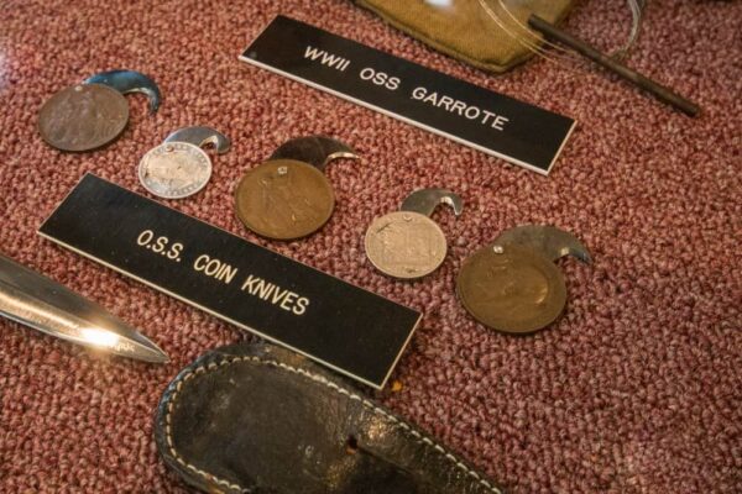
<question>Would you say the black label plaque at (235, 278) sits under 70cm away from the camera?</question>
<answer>Yes</answer>
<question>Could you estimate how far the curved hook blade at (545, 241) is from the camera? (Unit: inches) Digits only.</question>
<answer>13.9</answer>
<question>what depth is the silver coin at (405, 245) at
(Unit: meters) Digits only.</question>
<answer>0.352</answer>
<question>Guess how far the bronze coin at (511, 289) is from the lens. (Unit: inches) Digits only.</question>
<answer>13.5</answer>
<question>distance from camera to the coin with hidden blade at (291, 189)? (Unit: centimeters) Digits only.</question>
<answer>36.1</answer>
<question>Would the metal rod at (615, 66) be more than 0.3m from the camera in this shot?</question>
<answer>Yes</answer>
